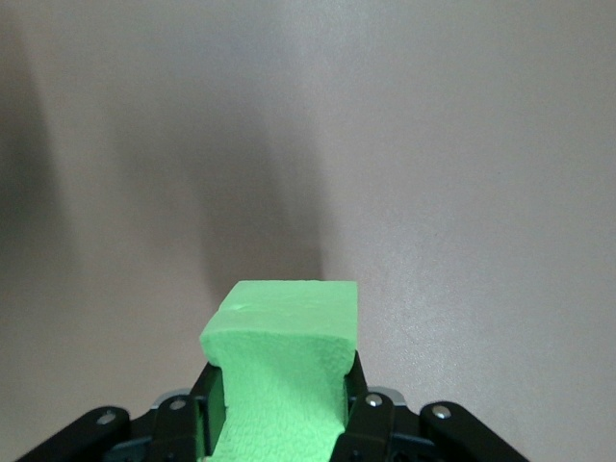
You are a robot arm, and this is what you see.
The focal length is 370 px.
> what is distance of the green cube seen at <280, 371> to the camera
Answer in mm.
approx. 136mm
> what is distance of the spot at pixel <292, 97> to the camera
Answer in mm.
approx. 245mm
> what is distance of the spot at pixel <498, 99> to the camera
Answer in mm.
approx. 239mm
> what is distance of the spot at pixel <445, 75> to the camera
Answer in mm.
approx. 240mm
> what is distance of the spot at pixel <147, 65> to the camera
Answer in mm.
approx. 248mm
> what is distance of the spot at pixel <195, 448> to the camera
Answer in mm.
approx. 91mm
